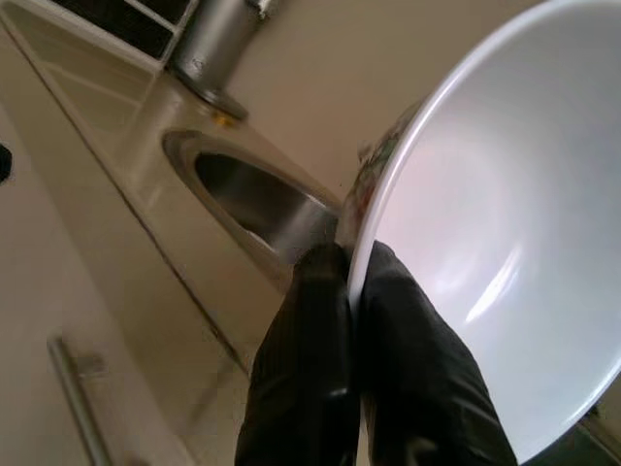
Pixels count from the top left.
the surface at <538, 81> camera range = 11 centimetres
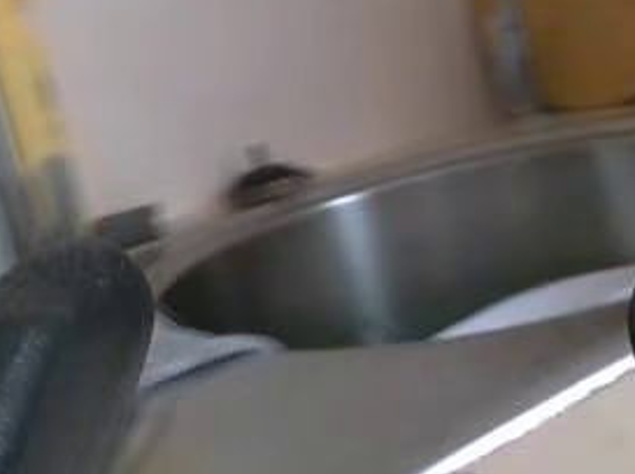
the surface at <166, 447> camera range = 31 centimetres
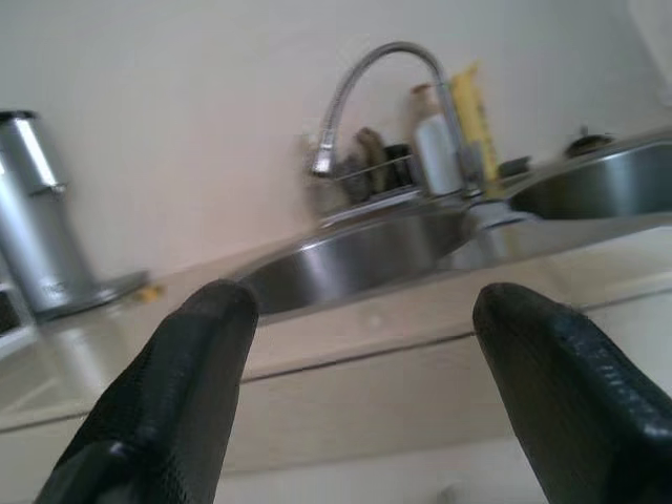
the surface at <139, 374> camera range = 6 centimetres
